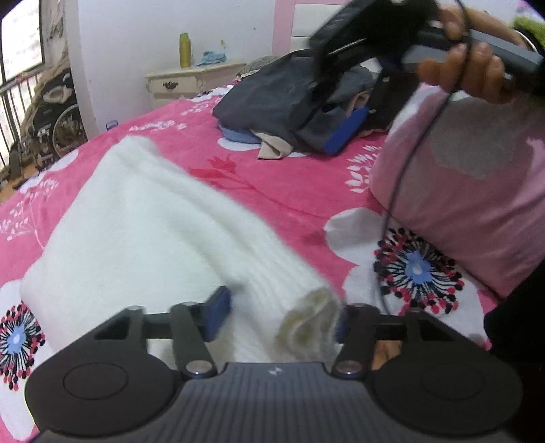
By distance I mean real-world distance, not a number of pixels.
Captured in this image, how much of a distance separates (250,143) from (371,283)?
35.2 centimetres

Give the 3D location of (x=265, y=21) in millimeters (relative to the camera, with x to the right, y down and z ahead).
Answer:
(-49, -1182, 1081)

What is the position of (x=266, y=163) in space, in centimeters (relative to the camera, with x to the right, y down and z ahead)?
(-1.4, -11.0, 41.2)

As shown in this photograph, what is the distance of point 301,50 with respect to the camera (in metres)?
0.515

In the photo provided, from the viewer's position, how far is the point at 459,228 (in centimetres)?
21.7

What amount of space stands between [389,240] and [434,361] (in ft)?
0.826

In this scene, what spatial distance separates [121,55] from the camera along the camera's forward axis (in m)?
1.090

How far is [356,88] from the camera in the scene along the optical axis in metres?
0.420

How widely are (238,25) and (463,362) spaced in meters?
1.719

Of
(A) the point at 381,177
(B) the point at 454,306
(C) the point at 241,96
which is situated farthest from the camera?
(C) the point at 241,96

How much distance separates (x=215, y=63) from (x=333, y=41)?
1.494 m

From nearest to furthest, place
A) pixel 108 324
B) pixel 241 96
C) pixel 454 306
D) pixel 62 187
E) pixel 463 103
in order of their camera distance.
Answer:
pixel 108 324 < pixel 463 103 < pixel 454 306 < pixel 62 187 < pixel 241 96

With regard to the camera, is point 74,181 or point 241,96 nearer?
point 74,181

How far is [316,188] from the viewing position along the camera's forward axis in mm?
360

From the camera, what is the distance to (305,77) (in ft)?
1.581

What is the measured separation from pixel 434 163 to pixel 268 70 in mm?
480

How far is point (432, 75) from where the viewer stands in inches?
5.48

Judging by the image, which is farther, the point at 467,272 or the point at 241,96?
the point at 241,96

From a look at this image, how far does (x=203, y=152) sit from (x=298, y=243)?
282mm

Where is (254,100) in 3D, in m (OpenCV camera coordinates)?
(-0.041, -0.267, 0.477)

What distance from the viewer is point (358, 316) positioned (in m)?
0.090

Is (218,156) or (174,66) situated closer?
(218,156)

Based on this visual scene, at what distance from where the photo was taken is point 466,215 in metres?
0.201
